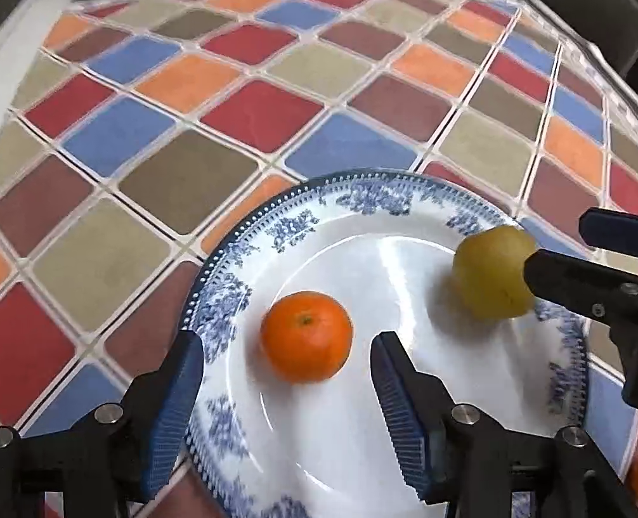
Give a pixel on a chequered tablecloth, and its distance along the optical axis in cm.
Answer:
(260, 109), 26.3 cm

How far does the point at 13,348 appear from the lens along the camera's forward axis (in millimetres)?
162

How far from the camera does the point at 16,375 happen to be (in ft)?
0.51

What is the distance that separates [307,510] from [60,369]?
0.14m

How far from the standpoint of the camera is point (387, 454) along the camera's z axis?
0.16m

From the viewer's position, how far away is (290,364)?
0.15 m

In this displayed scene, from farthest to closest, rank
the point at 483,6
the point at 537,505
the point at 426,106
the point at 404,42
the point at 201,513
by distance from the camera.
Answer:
the point at 483,6 → the point at 404,42 → the point at 426,106 → the point at 201,513 → the point at 537,505

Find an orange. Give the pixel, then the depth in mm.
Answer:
(305, 337), 154 mm

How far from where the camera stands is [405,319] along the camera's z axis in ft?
0.63

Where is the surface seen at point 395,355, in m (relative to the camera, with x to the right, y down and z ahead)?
(0.022, 0.027, 0.108)

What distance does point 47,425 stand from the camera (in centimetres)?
14.7

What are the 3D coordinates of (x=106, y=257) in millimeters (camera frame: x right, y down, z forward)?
(-118, 0, 195)

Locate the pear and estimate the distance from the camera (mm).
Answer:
(494, 274), 168 mm

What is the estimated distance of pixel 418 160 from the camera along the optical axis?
0.25 meters

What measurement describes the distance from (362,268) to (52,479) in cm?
17.0

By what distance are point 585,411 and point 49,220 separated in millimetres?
334

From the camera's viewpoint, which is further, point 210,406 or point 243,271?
point 243,271

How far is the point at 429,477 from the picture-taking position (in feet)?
0.23

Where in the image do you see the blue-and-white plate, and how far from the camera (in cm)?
(355,185), 21.9 cm

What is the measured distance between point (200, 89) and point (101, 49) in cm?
14.1

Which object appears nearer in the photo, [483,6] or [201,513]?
[201,513]
